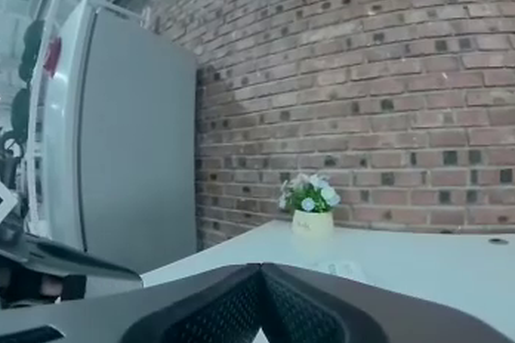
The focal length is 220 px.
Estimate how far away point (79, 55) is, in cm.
52.0
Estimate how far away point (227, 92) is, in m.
0.951
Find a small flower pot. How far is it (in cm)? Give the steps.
Pixel: (308, 225)
Endpoints: (292, 224), (333, 224)
Span in the image = 333 − 292 = 41 px
Real span ≈ 12.2 cm
Depth = focal length × real span / span in the image = 220 × 12.2 / 41 = 65.5 cm
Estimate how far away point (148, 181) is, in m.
0.758
